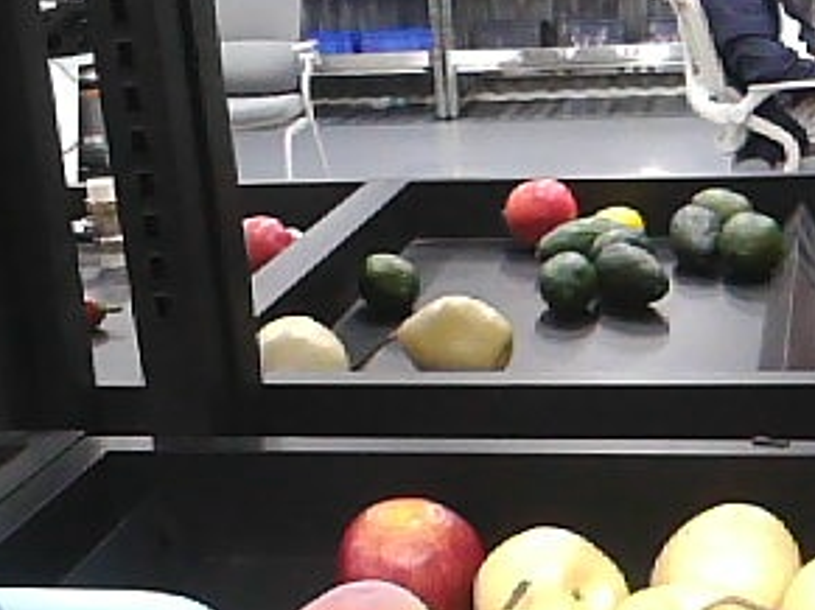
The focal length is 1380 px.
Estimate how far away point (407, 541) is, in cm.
70.7
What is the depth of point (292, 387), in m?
0.918
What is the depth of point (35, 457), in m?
0.830
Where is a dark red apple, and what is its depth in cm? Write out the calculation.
Pixel: (541, 202)
Edges: (507, 227), (567, 187)
Span in the image = sqrt((567 - 507)^2 + (227 - 187)^2) = 72 px
True span ≈ 8.0 cm
Depth = focal length * true span / span in the image = 1380 * 8.0 / 72 = 153.3 cm
